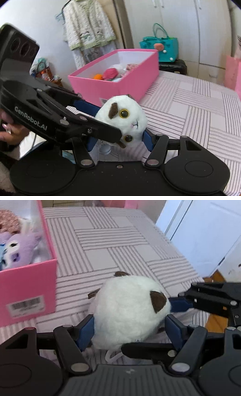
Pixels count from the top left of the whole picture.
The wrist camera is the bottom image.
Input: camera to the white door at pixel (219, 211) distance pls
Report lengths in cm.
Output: Around 79.3 cm
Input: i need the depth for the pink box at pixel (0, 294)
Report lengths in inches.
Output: Around 6.1 in
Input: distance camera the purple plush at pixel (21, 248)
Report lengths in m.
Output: Around 0.234 m
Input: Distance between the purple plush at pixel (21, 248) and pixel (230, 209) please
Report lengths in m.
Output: Around 1.125 m
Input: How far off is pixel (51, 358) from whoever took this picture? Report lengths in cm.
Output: Around 21.1 cm
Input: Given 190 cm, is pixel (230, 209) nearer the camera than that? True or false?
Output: True
